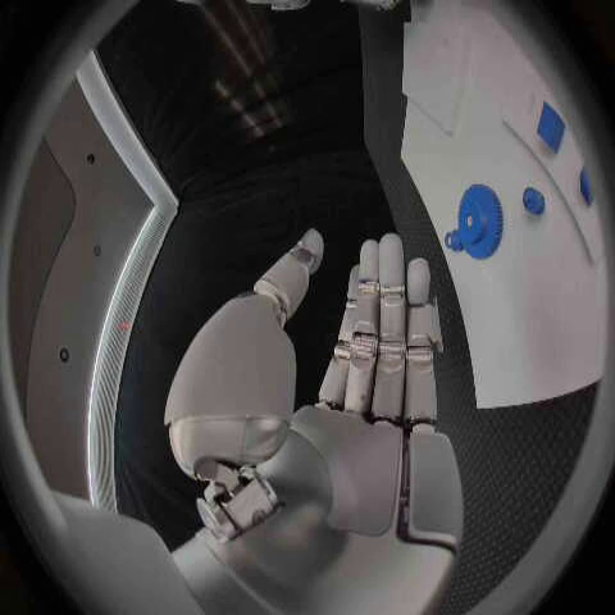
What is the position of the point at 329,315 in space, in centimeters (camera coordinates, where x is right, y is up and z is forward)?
(8.9, -2.7, 76.3)

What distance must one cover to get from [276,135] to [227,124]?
1.170 feet

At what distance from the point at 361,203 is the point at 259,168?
833mm

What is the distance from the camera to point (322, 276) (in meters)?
0.824

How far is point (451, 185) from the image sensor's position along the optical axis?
160 millimetres

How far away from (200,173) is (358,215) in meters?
1.289

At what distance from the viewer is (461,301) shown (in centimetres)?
15.9

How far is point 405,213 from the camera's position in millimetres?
317

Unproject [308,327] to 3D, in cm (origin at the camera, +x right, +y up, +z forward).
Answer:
(-0.6, -6.8, 77.4)

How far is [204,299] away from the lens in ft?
3.078

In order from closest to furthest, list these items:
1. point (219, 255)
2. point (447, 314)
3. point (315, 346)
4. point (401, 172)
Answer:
point (447, 314) → point (401, 172) → point (315, 346) → point (219, 255)

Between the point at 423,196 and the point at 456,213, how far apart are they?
10.2cm

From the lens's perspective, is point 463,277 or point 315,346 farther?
point 315,346

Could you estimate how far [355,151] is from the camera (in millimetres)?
1041

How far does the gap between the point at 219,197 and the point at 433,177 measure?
142.3 cm

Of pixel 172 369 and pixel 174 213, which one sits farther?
pixel 174 213

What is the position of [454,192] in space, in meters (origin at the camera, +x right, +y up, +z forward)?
(0.184, 0.117, 0.158)

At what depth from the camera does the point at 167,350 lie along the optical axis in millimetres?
909

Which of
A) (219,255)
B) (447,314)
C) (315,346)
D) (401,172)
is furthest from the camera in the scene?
(219,255)

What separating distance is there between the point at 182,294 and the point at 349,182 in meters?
1.226

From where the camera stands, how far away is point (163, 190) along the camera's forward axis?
106.7 cm

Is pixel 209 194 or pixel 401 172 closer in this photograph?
pixel 401 172

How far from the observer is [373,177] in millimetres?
945
